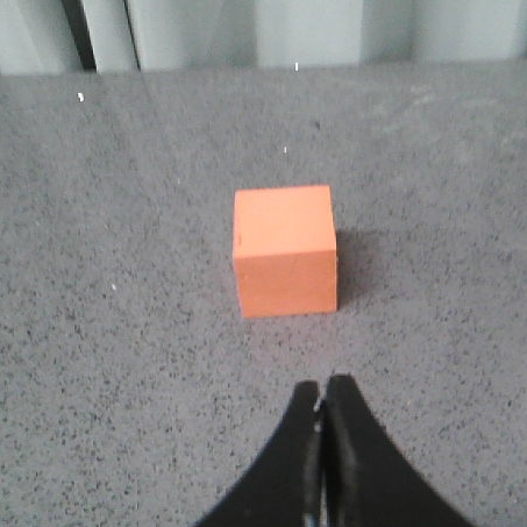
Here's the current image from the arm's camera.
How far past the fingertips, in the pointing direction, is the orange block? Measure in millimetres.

Approx. 231 millimeters.

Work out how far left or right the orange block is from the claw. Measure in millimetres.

28 millimeters to the left.

